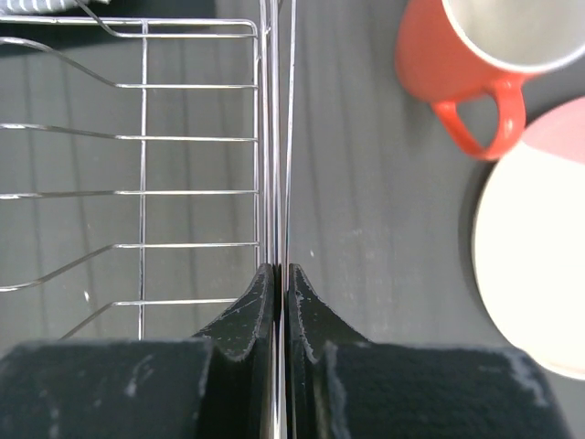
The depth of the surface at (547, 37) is 17.9 centimeters.
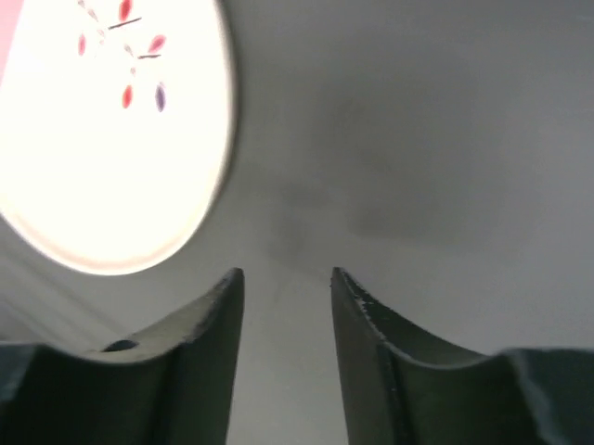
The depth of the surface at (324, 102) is 15.3 centimeters.
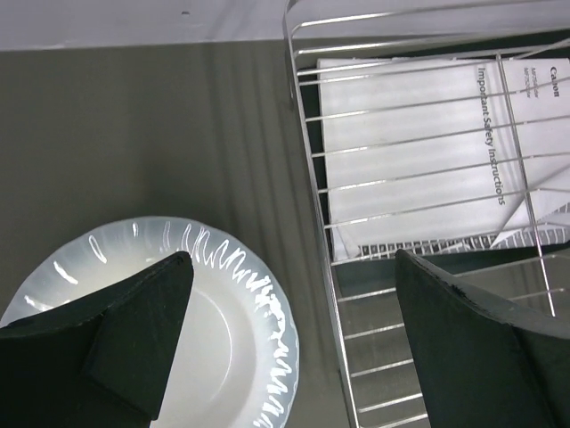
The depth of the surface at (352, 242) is 29.4 centimeters.
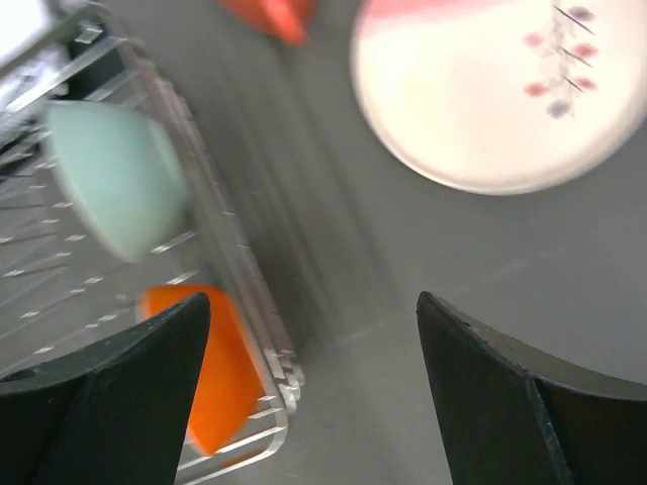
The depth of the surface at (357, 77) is 31.3 centimeters.
